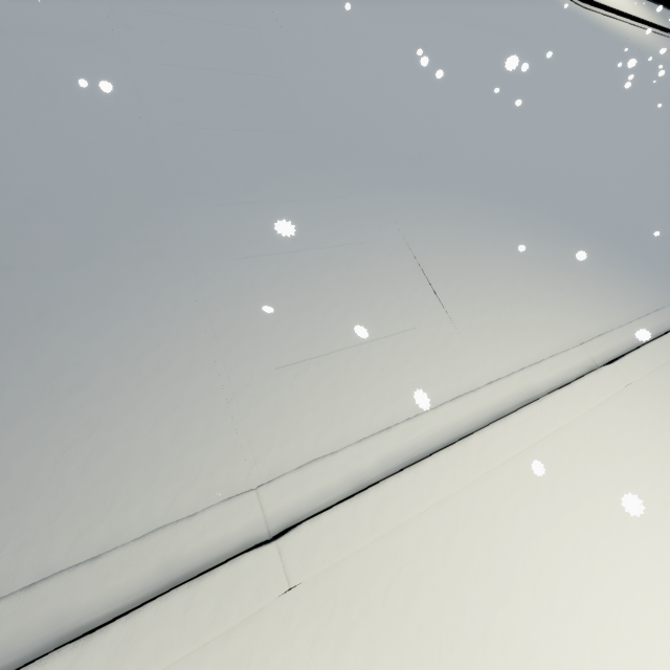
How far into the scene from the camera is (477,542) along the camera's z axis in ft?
9.89

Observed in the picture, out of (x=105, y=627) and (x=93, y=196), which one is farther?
(x=93, y=196)

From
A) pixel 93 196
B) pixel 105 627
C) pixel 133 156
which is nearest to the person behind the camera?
pixel 105 627

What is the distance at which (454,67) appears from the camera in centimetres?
834

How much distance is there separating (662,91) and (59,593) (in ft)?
75.0

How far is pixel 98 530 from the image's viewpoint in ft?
8.05

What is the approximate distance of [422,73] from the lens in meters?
7.60

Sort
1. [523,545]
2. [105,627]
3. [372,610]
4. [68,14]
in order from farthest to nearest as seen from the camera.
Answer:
[68,14] > [523,545] > [372,610] > [105,627]

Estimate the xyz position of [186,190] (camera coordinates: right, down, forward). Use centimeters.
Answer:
(-180, -176, 407)

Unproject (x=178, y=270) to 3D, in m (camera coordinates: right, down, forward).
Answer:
(-1.67, -0.69, 3.57)

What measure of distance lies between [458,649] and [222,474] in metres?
2.30

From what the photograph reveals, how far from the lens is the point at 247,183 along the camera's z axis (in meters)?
4.43

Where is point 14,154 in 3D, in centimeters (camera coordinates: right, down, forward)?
(-342, -192, 357)

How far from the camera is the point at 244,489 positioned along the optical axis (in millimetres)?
2859

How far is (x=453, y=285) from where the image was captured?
15.7ft

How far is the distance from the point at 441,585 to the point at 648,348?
16.1 feet

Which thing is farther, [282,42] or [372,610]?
[282,42]

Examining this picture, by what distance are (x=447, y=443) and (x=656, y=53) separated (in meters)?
26.0

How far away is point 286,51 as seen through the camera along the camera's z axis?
620 centimetres

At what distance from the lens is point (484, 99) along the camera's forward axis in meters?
8.02

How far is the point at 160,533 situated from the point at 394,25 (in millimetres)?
11203

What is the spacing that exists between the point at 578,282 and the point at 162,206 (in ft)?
21.5
